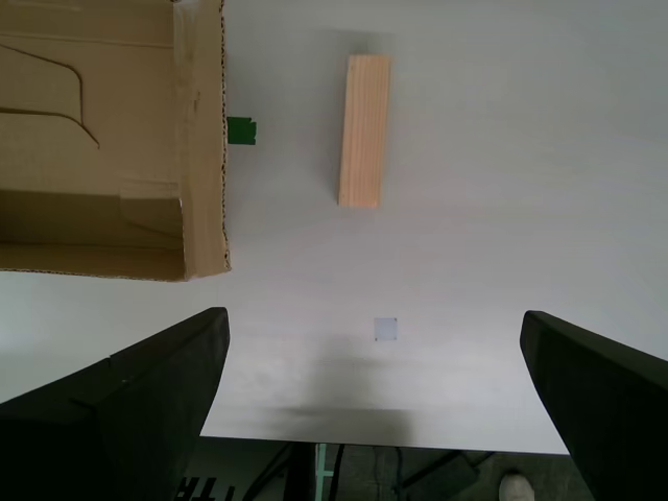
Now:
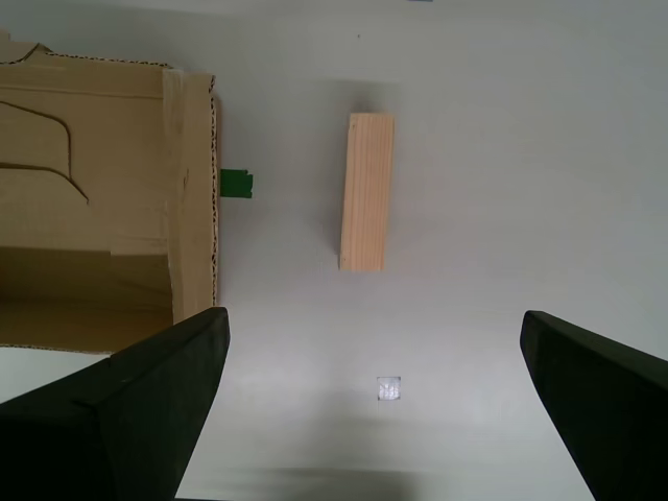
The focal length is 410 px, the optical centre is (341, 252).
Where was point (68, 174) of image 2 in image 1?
[80, 120]
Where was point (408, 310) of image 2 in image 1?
[404, 254]
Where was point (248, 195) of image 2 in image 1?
[252, 142]
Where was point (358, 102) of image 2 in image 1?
[356, 52]
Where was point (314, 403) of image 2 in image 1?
[314, 344]
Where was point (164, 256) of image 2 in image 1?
[174, 199]
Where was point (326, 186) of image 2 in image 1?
[326, 133]
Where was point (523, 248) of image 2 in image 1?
[513, 195]
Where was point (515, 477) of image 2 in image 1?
[504, 415]
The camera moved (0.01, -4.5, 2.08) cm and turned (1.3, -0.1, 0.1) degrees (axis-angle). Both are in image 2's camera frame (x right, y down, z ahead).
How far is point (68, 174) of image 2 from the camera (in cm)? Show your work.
Match in image 1: (80, 120)
Lens distortion: small
With the camera's turn undone = (80, 120) rotated by (-1.3, 0.1, -0.1) degrees = (83, 131)
Disparity in y = 131 - 174 = -43 px
Pixels from centre = 131 - 252 = -121 px
Depth = (focal length * move down - pixels from centre * move ahead) / disparity = (410 * (-4.5) - (-121) * 2.08) / (-43) = (-1845 - (-251.68)) / (-43) = -1593.32 / (-43) = 37.1 cm
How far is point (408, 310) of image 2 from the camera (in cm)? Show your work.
Match in image 1: (404, 254)
Lens distortion: small
With the camera's turn undone = (404, 254) rotated by (-1.3, 0.1, -0.1) degrees = (405, 263)
Disparity in y = 263 - 310 = -47 px
Pixels from centre = 263 - 252 = 11 px
Depth = (focal length * move down - pixels from centre * move ahead) / disparity = (410 * (-4.5) - 11 * 2.08) / (-47) = (-1845 - 22.88) / (-47) = -1867.88 / (-47) = 39.7 cm
